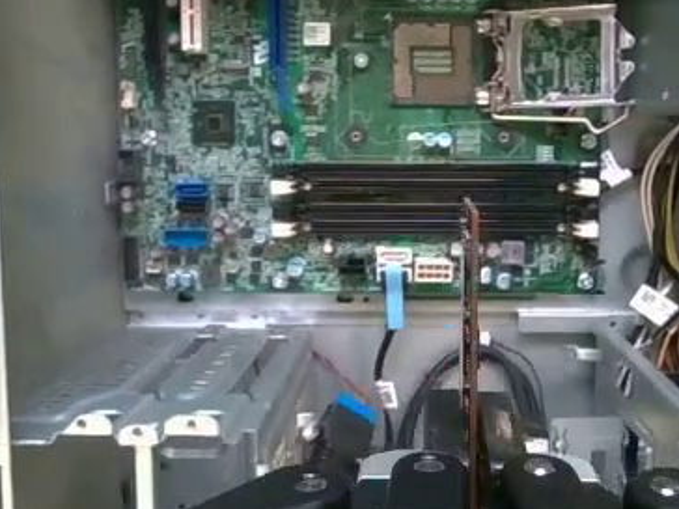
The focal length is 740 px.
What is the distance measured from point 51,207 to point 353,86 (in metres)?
0.15

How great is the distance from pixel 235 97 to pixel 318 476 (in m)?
0.29

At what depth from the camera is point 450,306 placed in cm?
38.9

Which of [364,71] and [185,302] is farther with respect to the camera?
[185,302]

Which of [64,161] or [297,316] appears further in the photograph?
[297,316]

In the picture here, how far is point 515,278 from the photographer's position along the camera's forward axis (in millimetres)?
373

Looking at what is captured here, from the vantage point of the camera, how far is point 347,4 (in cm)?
36.0

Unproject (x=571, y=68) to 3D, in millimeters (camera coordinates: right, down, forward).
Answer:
(116, -93, 354)

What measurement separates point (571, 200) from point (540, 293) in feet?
0.18

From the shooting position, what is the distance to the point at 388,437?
40.0cm

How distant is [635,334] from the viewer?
0.36 m

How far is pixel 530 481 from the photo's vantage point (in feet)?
0.36

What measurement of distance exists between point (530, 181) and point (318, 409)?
16.0cm

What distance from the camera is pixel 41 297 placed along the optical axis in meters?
0.31

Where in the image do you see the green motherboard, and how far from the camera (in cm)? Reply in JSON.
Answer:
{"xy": [379, 38], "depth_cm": 36.1}

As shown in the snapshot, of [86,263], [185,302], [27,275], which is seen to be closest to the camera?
[27,275]

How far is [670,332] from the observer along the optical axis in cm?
34.1

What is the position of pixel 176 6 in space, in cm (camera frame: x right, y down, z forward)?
(-7.9, -12.1, 36.2)
